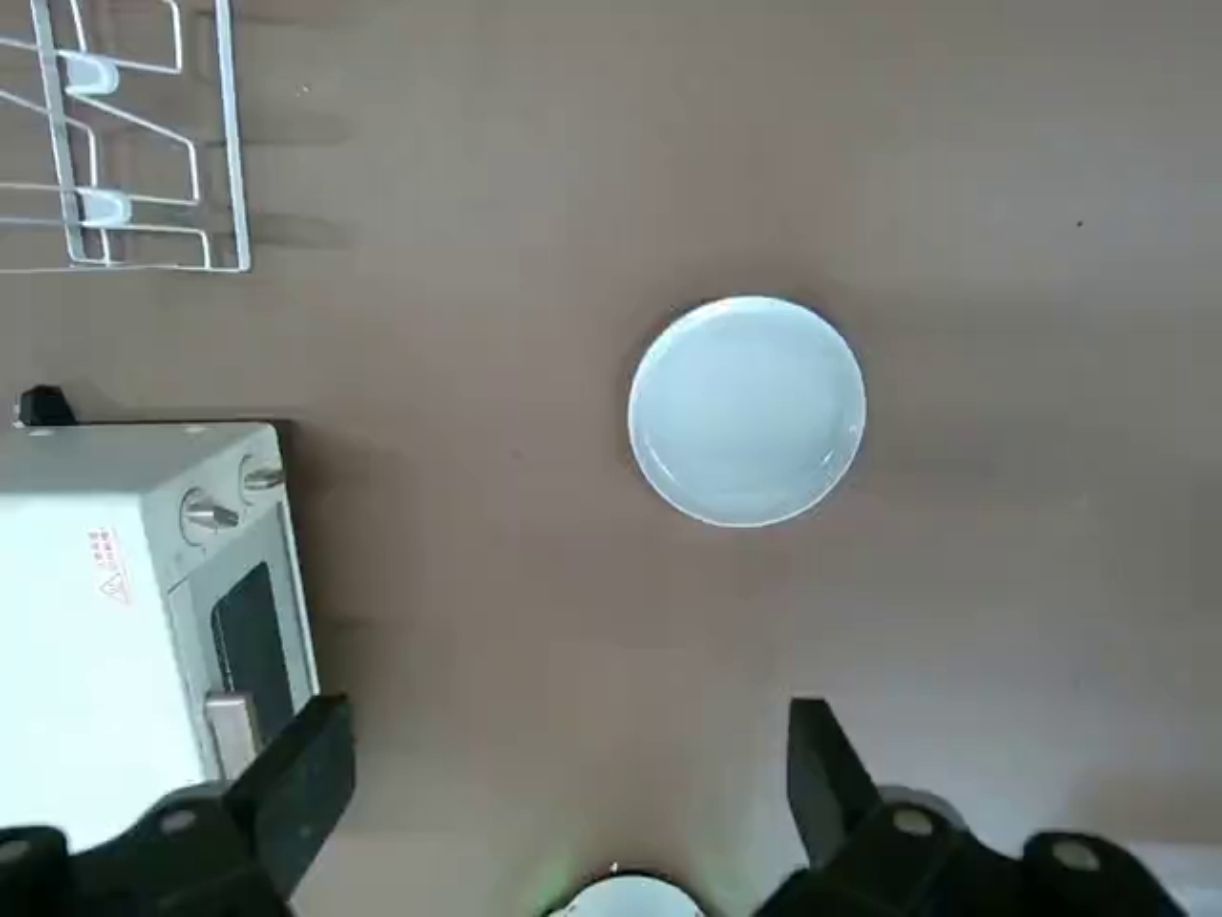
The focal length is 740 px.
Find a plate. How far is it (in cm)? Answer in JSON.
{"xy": [749, 390], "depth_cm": 58.8}
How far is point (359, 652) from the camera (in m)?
0.676
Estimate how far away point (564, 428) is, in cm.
60.7
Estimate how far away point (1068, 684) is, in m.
0.667
